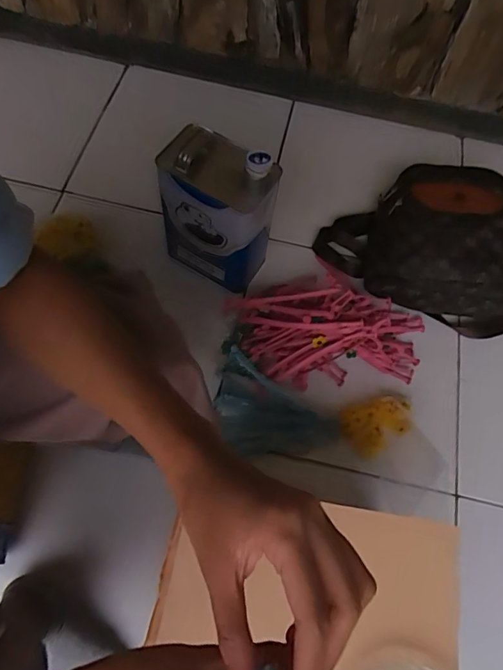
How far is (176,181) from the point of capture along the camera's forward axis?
66.4cm

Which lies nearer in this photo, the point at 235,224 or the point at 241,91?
the point at 235,224

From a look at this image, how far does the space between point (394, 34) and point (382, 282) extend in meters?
0.502

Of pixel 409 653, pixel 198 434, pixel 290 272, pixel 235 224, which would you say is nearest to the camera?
pixel 198 434

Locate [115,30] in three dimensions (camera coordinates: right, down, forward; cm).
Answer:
(-28.8, -64.8, 97.5)

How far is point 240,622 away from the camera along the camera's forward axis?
0.745 ft

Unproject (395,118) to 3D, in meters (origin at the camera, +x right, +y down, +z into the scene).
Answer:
(0.322, -0.486, 1.036)

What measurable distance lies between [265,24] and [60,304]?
848 mm

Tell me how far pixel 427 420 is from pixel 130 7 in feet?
3.212

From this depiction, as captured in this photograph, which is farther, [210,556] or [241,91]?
[241,91]

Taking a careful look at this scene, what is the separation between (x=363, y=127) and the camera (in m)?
1.032

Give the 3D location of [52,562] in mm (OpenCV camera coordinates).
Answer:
(-268, 305, 661)

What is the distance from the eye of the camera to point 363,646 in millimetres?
453

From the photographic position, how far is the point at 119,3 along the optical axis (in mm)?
929

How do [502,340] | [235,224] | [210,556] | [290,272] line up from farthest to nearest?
[502,340]
[290,272]
[235,224]
[210,556]

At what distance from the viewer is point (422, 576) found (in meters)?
0.478

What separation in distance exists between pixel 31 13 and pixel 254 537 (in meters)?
1.166

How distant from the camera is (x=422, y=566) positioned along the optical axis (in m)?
0.482

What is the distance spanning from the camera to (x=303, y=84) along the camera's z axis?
99.7 centimetres

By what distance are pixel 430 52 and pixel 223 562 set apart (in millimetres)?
1006

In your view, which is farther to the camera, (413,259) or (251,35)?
(251,35)

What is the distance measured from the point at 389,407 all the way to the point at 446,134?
0.641 meters

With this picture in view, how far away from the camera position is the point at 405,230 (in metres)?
0.802
